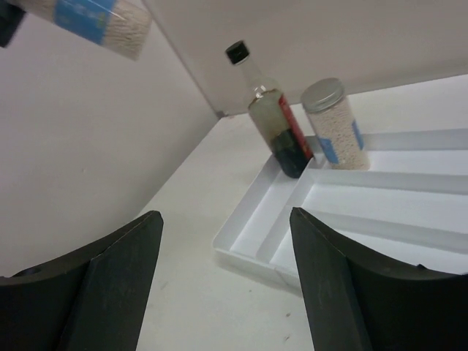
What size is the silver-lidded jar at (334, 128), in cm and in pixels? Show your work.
Actual size ≈ 13.7 cm
Endpoints: (318, 82), (349, 168)
Apparent size = √((349 − 318)² + (168 − 82)²) = 91 px
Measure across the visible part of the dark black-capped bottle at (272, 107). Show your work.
Actual size ≈ 6.0 cm
Endpoints: (251, 118), (286, 100)
Apparent size = √((286 − 251)² + (118 − 100)²) = 39 px
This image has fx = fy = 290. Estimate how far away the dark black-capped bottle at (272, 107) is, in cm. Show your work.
Distance from the camera = focal length × actual size ÷ apparent size = 290 × 6.0 ÷ 39 = 44.6 cm
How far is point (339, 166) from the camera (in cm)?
44.0
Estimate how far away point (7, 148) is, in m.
0.618
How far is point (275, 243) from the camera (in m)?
0.426
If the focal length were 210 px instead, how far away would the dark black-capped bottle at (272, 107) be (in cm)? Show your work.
Distance from the camera = focal length × actual size ÷ apparent size = 210 × 6.0 ÷ 39 = 32.3 cm
